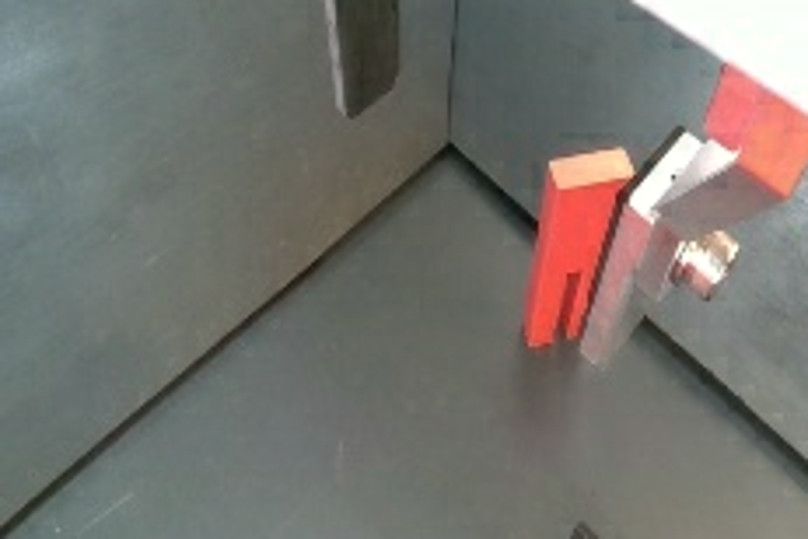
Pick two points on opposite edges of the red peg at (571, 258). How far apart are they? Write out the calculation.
True size ≈ 10.5 cm
Endpoints: (555, 342), (593, 153)
Size in pixels = √((593 - 555)² + (342 - 153)²) = 193 px
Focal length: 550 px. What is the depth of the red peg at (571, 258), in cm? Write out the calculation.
Depth = focal length × true size / size in pixels = 550 × 10.5 / 193 = 29.9 cm
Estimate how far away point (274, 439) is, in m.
0.308
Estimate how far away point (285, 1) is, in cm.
34.1
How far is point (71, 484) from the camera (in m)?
0.295
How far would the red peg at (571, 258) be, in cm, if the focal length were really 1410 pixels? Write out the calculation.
Depth = focal length × true size / size in pixels = 1410 × 10.5 / 193 = 76.7 cm
